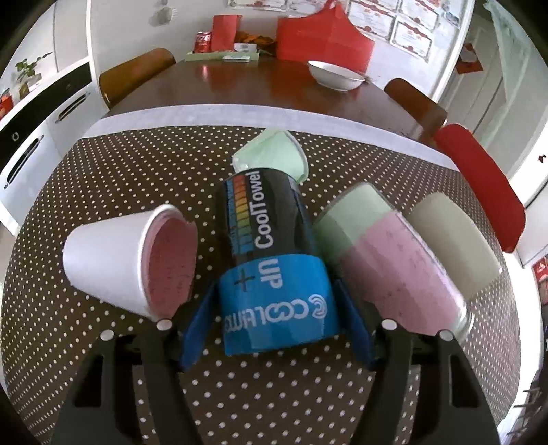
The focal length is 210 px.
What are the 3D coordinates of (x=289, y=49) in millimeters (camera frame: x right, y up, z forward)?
(58, 733, 627)

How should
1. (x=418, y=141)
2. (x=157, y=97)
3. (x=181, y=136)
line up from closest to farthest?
(x=181, y=136), (x=157, y=97), (x=418, y=141)

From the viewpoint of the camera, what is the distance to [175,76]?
0.430 meters

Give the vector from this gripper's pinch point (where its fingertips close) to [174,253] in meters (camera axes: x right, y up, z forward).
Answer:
(-0.069, 0.018, 0.001)

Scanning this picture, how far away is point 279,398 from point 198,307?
9.3 centimetres

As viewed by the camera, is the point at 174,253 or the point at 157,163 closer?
the point at 174,253

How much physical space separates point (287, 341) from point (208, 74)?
616 mm

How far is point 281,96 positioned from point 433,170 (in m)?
0.338

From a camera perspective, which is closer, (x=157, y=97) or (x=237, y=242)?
(x=237, y=242)

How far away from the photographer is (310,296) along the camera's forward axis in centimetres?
9.0

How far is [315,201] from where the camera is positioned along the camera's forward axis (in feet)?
0.698

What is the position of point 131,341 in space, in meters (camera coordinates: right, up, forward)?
(-0.061, -0.047, 0.064)

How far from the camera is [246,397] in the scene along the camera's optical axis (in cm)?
10.8

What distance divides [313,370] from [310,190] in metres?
0.174

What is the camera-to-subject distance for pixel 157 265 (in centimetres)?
11.6

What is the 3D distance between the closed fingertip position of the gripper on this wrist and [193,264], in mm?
65

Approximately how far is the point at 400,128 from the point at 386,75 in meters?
0.838

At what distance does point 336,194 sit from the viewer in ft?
0.733

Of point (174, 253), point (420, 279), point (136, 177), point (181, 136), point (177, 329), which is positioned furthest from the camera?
point (181, 136)

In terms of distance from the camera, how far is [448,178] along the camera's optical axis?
311 millimetres

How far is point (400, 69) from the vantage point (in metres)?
0.780

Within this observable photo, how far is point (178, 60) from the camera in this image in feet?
2.302

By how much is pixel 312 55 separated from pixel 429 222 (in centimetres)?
86.8

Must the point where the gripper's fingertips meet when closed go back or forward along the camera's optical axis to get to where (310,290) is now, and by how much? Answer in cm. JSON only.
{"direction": "back", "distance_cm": 3.9}

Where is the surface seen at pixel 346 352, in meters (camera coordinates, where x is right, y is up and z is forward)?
(0.053, -0.094, 0.134)

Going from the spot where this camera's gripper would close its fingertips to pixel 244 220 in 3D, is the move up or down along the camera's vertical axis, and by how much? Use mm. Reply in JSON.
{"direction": "up", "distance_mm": 39}

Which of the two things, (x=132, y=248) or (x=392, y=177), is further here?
(x=392, y=177)
